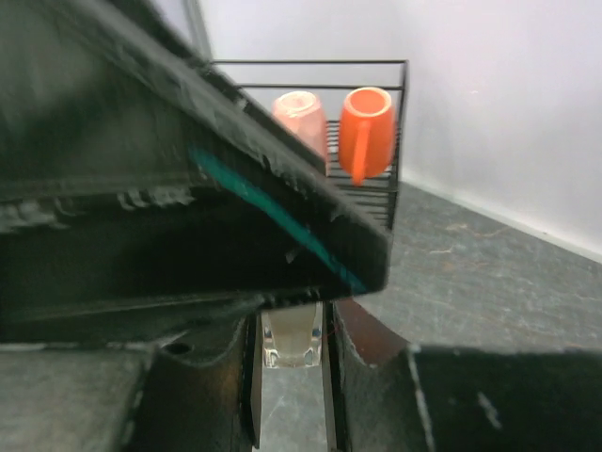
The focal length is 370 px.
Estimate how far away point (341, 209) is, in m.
0.07
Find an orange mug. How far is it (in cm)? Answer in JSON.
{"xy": [367, 127], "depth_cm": 45.8}
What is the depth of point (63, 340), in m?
0.07
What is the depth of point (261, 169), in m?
0.06
